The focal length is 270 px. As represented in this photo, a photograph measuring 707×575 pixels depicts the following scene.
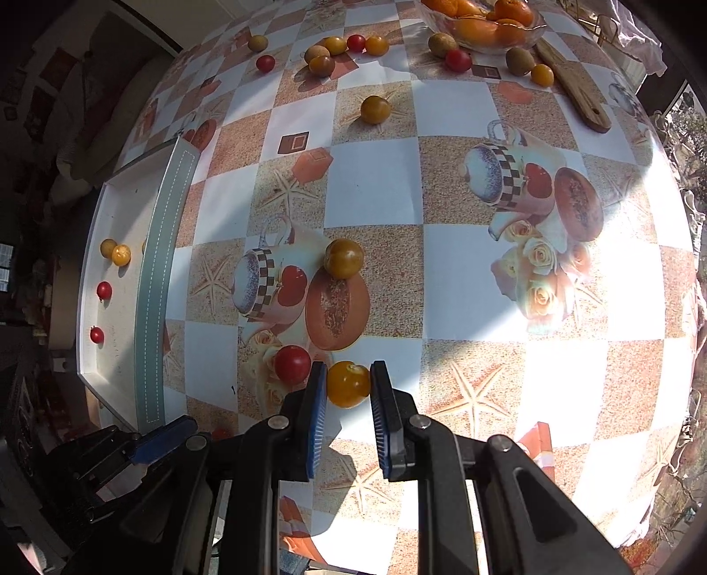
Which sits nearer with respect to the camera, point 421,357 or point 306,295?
point 421,357

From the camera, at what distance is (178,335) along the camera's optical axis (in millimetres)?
207

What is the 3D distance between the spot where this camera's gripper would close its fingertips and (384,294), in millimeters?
52

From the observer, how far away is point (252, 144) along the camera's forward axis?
0.20 meters

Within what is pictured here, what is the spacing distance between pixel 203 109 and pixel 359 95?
20.9cm

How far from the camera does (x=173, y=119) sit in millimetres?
261

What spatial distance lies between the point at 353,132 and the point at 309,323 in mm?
139

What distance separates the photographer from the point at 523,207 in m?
0.13

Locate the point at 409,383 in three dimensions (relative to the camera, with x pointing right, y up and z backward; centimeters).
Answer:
(3.5, -4.6, -14.7)

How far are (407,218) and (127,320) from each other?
0.996 feet

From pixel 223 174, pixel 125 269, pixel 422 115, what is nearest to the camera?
pixel 422 115

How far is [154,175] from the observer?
0.805ft

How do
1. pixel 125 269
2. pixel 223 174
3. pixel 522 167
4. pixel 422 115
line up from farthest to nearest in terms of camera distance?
pixel 125 269
pixel 223 174
pixel 422 115
pixel 522 167

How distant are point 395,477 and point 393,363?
0.09 metres

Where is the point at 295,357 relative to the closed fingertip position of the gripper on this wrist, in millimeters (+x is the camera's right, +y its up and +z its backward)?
(-31, 5, -23)

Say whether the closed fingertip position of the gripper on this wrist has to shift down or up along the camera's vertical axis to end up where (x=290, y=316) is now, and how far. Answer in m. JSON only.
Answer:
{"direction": "up", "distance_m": 0.027}

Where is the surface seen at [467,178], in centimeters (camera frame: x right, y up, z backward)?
(7.4, 7.6, -14.4)

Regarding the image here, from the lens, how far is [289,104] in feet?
0.63

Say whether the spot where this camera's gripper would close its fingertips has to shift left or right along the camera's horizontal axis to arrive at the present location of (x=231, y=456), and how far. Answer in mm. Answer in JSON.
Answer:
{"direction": "left", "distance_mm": 35}

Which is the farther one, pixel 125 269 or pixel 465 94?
pixel 125 269

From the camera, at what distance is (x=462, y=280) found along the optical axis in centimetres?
14.2

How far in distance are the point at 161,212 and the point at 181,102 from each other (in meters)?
0.24

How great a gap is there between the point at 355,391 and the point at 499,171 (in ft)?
0.51

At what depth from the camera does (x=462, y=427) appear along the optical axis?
0.13m

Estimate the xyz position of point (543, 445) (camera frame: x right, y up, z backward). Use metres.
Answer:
(0.119, -0.087, -0.115)

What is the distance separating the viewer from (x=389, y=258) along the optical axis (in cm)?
15.6

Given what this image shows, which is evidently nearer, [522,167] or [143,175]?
[522,167]
